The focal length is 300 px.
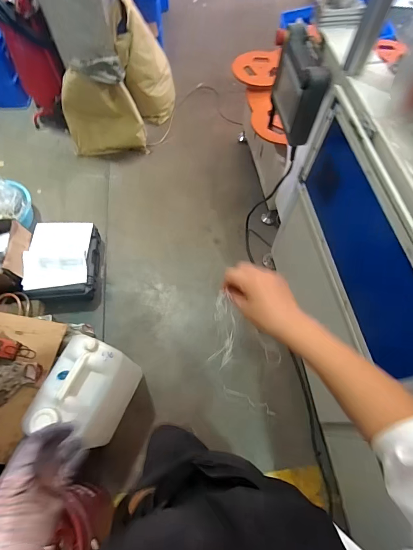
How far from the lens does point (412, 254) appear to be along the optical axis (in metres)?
0.568

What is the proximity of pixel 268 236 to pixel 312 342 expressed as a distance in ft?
4.690

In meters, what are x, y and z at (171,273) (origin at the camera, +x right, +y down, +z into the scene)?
(-0.193, -0.009, 1.644)

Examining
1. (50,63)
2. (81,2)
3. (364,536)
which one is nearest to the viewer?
(364,536)

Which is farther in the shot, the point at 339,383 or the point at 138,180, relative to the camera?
the point at 138,180

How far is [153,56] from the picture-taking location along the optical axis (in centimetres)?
177.7

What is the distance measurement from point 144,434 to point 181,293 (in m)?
0.645

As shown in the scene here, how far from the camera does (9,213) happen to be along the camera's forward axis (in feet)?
5.131

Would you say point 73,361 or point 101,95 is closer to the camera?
point 73,361

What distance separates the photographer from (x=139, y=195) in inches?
73.74

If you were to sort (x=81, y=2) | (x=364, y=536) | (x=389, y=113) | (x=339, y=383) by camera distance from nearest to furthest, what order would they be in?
(x=339, y=383)
(x=389, y=113)
(x=364, y=536)
(x=81, y=2)

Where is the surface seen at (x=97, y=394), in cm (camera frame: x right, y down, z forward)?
(-35.5, 38.9, 98.0)

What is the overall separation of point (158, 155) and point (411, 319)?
1.761m

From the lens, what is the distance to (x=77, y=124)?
1731 mm

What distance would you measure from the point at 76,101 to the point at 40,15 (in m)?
0.401

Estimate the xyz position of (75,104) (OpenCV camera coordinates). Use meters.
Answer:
(-0.713, -0.927, 1.637)

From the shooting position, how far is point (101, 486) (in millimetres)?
1139

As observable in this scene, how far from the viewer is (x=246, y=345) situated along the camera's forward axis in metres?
1.331

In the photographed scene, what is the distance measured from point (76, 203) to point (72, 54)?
796 mm

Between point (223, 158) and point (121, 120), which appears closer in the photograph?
point (121, 120)

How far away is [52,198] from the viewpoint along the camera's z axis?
5.918 ft

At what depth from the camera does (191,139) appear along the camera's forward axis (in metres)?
2.017

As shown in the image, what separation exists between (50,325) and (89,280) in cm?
28.1
